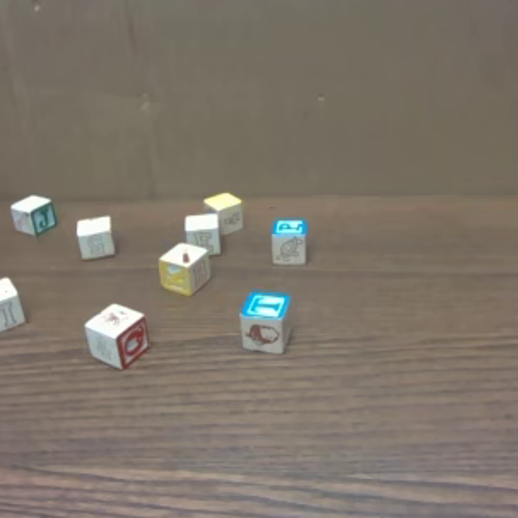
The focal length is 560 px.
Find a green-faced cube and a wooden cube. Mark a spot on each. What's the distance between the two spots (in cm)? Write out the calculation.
Green-faced cube: pixel (33, 211), depth ≈ 56.8 cm
Wooden cube: pixel (117, 330), depth ≈ 37.7 cm
Difference across the image ≈ 15.9 cm
Depth difference = 56.8 - 37.7 = 19.1 cm
Straight-line distance = sqrt(difference across the image^2 + depth difference^2) = sqrt(15.9^2 + 19.1^2) = 24.9 cm
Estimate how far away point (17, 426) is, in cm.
34.1
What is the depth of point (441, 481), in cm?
29.1
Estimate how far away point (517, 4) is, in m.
0.538
